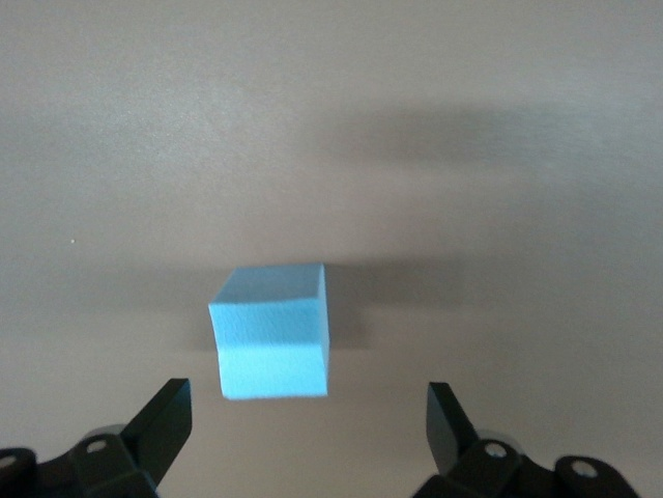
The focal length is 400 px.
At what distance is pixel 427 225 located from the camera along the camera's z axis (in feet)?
0.840

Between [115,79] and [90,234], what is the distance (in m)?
0.098

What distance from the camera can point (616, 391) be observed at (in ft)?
0.950

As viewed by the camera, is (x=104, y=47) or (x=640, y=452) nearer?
(x=104, y=47)

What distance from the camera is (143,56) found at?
0.752 feet

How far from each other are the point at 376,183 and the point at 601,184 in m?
0.140

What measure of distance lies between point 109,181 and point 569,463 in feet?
0.880

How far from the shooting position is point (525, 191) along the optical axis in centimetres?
24.9

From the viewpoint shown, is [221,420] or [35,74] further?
[221,420]

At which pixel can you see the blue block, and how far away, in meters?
[271,331], 0.212 meters

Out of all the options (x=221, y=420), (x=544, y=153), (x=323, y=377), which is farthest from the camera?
(x=221, y=420)

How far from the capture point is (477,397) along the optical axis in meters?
0.292

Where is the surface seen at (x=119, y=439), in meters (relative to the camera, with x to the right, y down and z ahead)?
(-0.059, 0.051, 0.109)

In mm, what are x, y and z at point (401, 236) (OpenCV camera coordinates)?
(43, -11, 258)

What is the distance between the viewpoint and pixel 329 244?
0.854 feet

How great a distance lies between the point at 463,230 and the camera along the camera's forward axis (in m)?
0.257

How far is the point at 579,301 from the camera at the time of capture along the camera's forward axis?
27.0cm

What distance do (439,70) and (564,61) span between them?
7.1 cm
